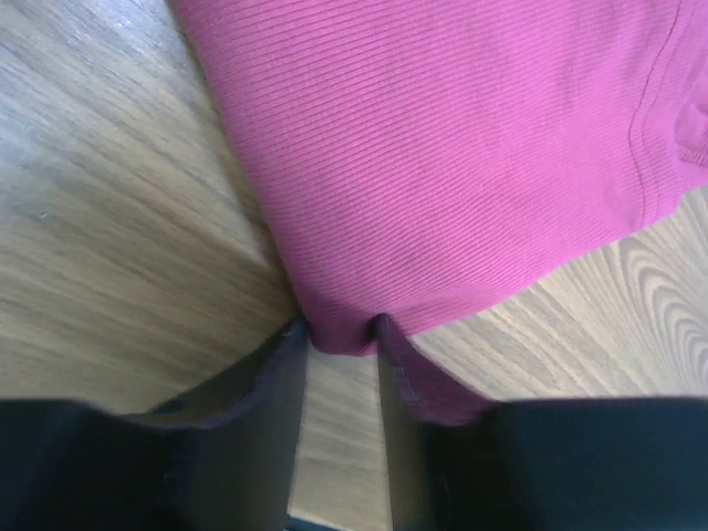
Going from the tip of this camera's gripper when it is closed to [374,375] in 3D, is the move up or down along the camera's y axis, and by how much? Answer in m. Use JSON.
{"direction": "down", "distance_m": 0.023}

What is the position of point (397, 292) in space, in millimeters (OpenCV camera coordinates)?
(13, 8, 139)

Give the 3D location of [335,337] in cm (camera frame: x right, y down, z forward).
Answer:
(-0.7, 2.3, 14.5)

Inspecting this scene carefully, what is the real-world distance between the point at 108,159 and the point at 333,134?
5.9cm

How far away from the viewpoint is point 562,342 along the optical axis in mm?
217

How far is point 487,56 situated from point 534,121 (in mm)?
30

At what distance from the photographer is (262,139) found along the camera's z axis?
112 millimetres

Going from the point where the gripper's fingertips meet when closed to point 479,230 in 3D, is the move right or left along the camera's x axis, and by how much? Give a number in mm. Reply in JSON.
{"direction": "right", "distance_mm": 46}

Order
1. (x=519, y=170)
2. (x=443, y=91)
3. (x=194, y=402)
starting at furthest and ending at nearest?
(x=519, y=170) > (x=443, y=91) > (x=194, y=402)

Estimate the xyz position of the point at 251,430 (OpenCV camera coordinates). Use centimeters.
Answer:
(-1.7, 2.6, 6.9)

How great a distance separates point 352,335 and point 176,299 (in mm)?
56

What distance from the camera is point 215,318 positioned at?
0.139 m

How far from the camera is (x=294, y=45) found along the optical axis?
104mm

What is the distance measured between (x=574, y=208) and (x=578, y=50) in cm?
5.6

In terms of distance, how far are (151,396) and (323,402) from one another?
0.062 metres

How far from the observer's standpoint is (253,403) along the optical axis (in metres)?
0.077

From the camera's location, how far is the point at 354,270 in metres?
0.131

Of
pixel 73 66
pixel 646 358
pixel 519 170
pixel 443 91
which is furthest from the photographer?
pixel 646 358

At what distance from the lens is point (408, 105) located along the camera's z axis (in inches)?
4.79

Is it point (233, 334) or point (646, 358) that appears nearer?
point (233, 334)

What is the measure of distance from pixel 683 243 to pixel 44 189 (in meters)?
0.282

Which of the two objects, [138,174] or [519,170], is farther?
[519,170]

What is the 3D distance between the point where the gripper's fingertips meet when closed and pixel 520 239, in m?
0.070

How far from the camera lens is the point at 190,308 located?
0.135 meters

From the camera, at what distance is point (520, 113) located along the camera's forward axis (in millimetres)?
141

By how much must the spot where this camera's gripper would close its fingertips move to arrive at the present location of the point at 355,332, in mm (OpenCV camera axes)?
(5, 2, -5)
